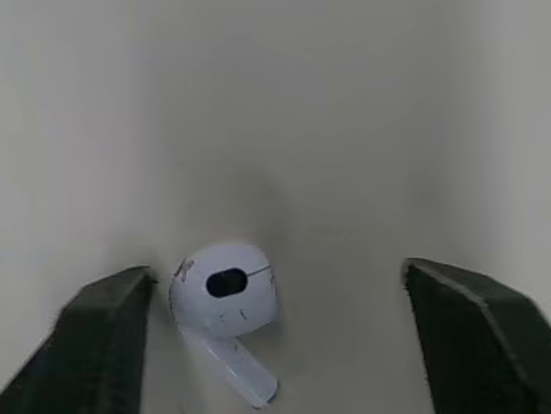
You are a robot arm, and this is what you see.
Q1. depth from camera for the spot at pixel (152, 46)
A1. 95 mm

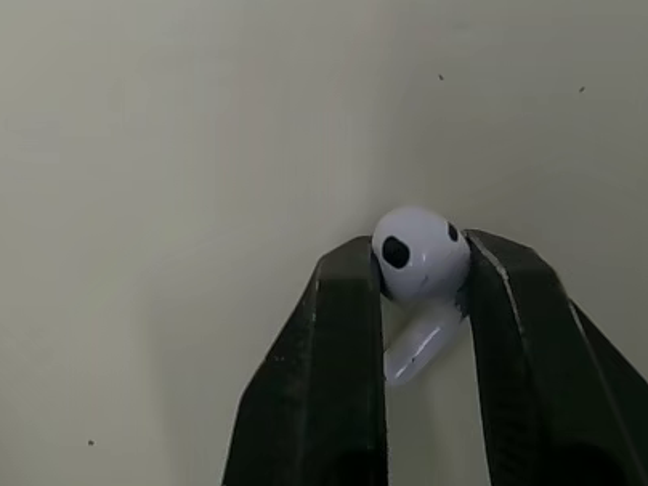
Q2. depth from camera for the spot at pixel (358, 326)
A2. 72 mm

